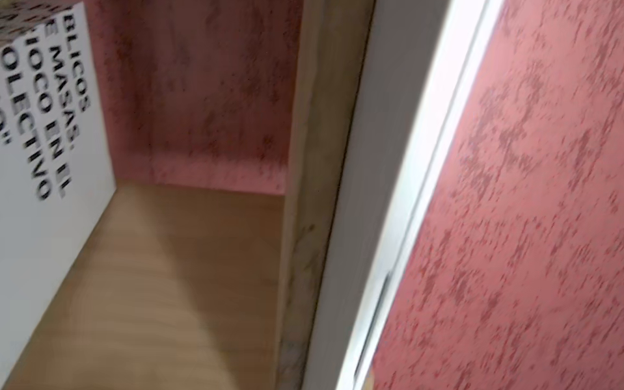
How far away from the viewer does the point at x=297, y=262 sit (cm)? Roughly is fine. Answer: 17 cm
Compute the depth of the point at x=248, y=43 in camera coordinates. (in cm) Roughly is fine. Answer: 40 cm
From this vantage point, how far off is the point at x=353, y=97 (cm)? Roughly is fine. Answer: 13 cm
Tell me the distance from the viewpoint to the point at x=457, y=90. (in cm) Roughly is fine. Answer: 8 cm
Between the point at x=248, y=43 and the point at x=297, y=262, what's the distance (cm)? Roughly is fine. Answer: 28 cm
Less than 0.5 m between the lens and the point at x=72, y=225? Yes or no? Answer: Yes
